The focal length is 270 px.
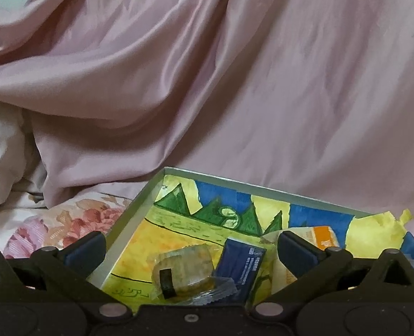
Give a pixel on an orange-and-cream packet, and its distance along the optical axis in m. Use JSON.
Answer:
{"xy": [318, 234], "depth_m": 0.195}

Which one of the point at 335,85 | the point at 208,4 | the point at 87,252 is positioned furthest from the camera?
the point at 335,85

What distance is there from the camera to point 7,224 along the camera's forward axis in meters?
0.28

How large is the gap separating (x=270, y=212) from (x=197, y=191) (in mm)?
102

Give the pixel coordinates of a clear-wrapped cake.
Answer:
[183,266]

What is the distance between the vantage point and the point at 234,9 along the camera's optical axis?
1.031 feet

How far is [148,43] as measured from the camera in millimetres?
302

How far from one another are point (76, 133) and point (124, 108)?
3.17 inches

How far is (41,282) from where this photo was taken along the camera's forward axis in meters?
0.07

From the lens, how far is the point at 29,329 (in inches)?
1.67

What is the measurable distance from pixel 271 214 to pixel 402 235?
0.666 ft

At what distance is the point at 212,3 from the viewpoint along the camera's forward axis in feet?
1.05

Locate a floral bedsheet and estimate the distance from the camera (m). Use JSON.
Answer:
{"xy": [53, 229], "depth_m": 0.247}

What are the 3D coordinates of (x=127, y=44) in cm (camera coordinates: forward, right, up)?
(28.9, -9.6, 15.0)

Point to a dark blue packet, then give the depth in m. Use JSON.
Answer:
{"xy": [241, 263], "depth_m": 0.251}

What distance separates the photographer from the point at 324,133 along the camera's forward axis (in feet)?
1.37

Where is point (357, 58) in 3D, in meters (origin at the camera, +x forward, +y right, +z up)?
(0.364, 0.253, 0.181)

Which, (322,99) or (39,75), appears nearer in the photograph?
(39,75)

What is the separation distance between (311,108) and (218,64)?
188 millimetres

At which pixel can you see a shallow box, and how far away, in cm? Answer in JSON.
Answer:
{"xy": [136, 205], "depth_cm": 27.7}

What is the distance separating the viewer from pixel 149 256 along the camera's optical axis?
0.25m

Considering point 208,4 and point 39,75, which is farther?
point 208,4
